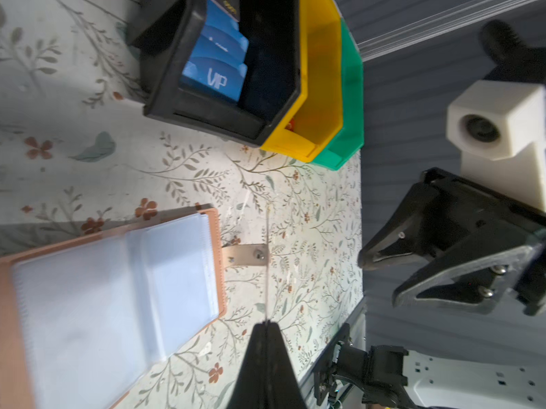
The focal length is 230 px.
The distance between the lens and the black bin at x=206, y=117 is 0.175 meters.
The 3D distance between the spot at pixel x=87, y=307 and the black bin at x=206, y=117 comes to 0.144 meters.
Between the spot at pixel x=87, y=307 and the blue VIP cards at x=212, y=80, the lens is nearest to the spot at pixel x=87, y=307.
